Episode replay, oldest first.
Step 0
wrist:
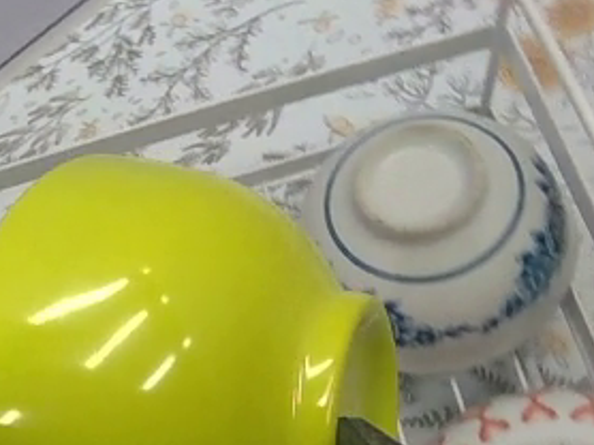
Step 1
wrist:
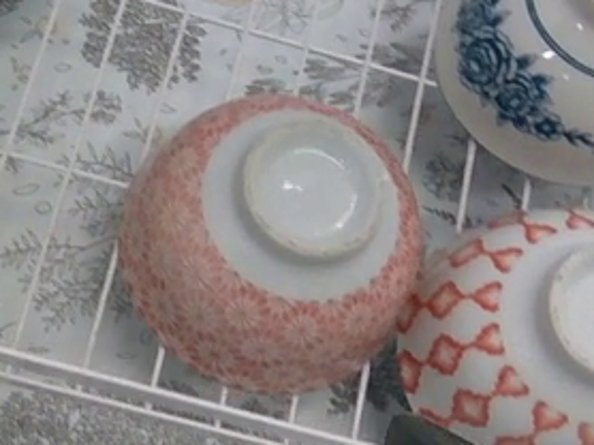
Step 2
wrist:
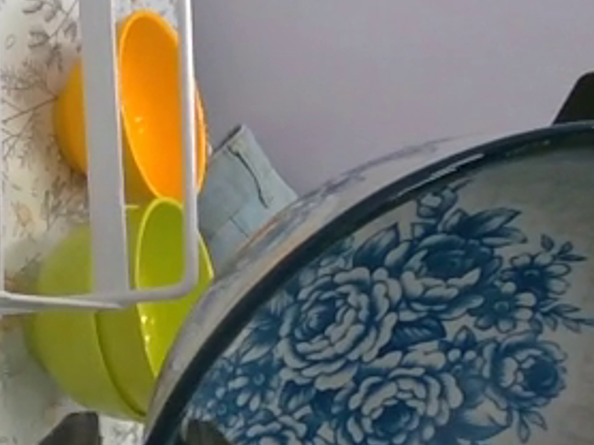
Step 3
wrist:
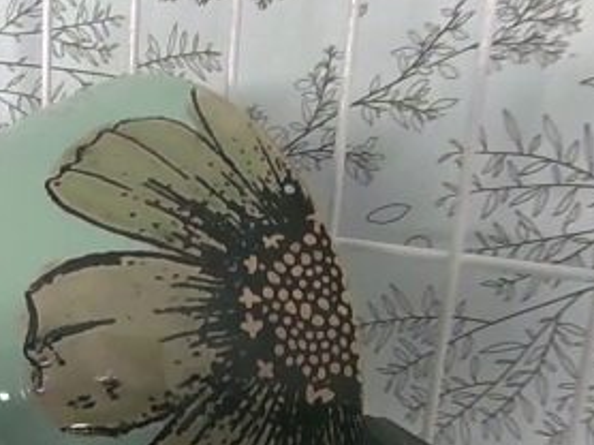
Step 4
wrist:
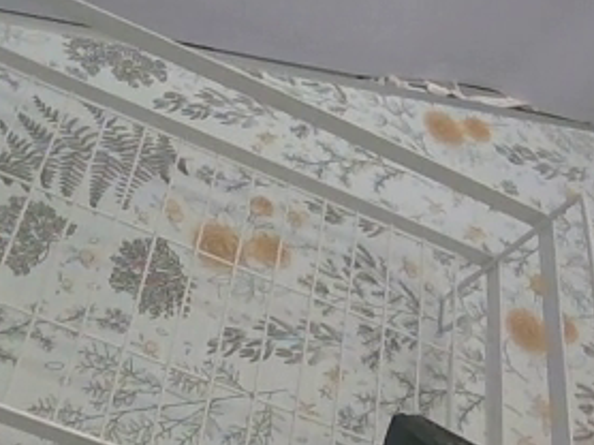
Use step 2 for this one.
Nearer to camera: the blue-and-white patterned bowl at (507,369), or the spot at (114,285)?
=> blue-and-white patterned bowl at (507,369)
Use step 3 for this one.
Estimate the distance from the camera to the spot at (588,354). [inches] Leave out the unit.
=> 8.0
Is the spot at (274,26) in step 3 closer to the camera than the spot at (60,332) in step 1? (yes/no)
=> yes
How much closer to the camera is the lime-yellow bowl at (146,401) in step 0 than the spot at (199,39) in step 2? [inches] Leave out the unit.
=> 23.3
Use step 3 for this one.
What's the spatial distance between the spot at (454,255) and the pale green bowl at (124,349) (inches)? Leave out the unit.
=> 4.4
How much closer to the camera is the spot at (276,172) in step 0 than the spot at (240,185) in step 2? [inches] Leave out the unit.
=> 6.0
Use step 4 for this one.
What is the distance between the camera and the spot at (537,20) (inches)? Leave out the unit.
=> 31.7
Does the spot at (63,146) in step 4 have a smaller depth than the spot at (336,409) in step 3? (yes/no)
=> no
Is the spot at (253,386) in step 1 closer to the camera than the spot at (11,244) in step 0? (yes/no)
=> no
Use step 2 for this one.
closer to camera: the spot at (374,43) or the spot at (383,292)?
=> spot at (383,292)
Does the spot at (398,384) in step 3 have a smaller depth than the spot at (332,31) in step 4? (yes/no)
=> yes
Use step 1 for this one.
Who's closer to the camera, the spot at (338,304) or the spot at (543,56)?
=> spot at (338,304)
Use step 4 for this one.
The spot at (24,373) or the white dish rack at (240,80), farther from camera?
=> white dish rack at (240,80)
